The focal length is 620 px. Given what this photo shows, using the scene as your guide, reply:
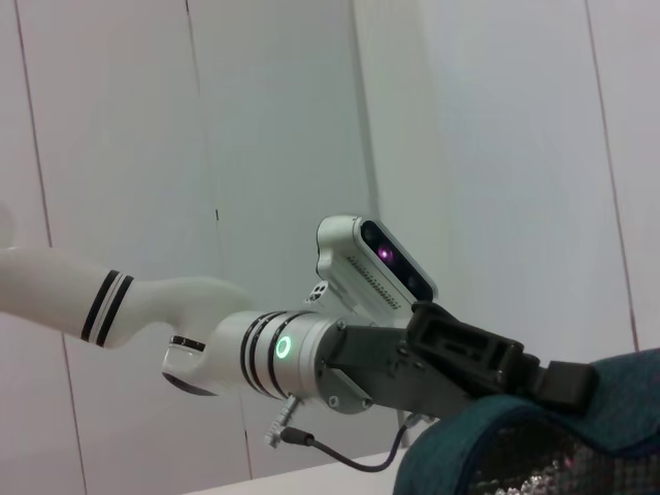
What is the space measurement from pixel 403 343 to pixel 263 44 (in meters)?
1.27

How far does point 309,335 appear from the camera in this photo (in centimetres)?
33.1

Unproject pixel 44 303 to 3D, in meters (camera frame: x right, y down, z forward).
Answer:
(-0.181, 0.033, 0.390)

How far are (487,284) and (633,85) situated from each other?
0.40 meters

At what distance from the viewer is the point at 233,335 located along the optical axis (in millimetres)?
363

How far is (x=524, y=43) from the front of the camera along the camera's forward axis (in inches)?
28.99

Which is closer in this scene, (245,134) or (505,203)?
(505,203)

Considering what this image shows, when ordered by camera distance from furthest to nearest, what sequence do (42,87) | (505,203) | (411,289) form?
1. (42,87)
2. (505,203)
3. (411,289)

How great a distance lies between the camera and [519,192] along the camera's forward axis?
2.630 ft

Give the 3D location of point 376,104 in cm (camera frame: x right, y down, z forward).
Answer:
(8.0, -29.2, 125.8)

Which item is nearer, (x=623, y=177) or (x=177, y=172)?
(x=623, y=177)

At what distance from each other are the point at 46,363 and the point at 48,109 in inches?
22.35

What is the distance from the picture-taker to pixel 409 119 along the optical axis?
3.606 feet

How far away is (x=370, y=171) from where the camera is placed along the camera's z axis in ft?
4.52

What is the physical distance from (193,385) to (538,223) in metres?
0.53

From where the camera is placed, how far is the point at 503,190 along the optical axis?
2.746 ft

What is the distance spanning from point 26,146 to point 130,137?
8.76 inches

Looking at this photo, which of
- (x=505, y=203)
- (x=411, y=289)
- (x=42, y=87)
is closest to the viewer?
(x=411, y=289)

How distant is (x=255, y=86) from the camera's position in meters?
1.44

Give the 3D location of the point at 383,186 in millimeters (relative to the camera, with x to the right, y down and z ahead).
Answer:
(97, -134, 1308)

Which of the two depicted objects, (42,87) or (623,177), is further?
(42,87)

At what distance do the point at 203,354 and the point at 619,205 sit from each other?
1.517 feet

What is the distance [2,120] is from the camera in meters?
1.38
